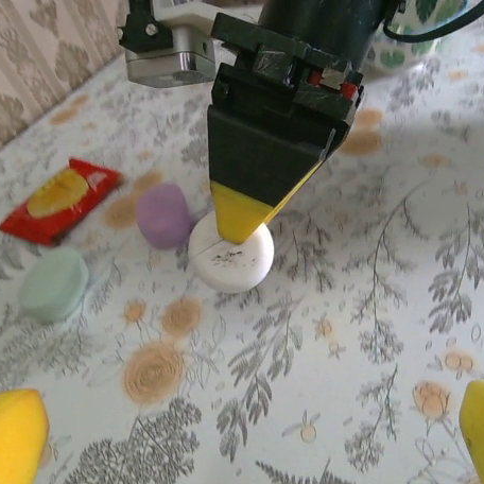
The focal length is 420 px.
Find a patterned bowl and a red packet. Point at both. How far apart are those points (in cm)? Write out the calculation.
Patterned bowl: at (391, 55), depth ≈ 39.8 cm
Red packet: at (76, 190), depth ≈ 39.6 cm
Gap across the image ≈ 33.0 cm
Depth gap = 39.8 - 39.6 = 0.2 cm
Total distance = sqrt(gap across the image^2 + depth gap^2) = sqrt(33.0^2 + 0.2^2) = 33.0 cm
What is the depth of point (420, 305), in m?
0.250
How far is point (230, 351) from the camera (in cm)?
25.9
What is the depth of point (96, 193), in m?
0.394
